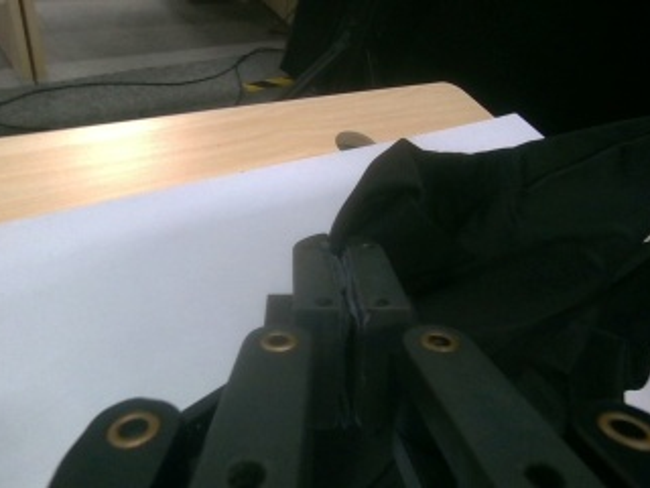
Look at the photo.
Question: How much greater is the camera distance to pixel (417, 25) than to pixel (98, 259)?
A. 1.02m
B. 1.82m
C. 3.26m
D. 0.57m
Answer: A

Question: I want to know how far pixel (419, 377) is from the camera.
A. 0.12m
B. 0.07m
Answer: B

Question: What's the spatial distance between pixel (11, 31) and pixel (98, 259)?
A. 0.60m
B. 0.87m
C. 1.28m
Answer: C

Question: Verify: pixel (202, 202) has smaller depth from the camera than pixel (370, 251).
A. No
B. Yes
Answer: A

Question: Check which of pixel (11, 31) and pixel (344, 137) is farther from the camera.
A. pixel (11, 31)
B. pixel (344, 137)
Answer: A

